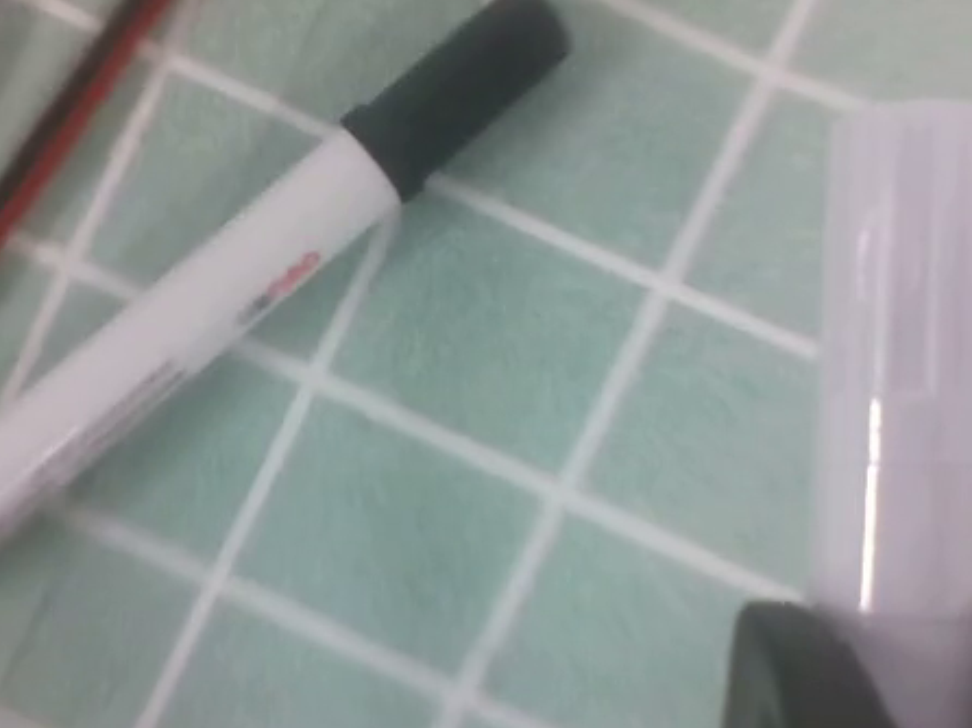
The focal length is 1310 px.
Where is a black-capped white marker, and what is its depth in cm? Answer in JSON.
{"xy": [397, 140], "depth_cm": 22.3}
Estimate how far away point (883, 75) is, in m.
0.230
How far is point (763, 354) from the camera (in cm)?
23.3
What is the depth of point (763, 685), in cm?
10.8
